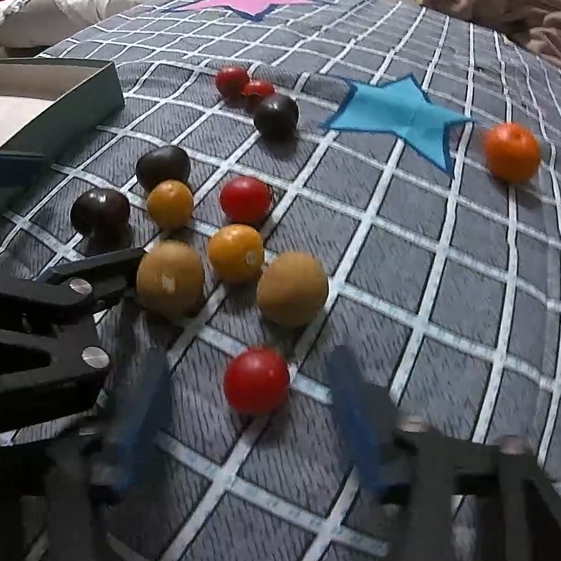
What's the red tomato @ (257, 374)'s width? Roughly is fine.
about 0.02m
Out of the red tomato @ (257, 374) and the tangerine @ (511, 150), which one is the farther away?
the tangerine
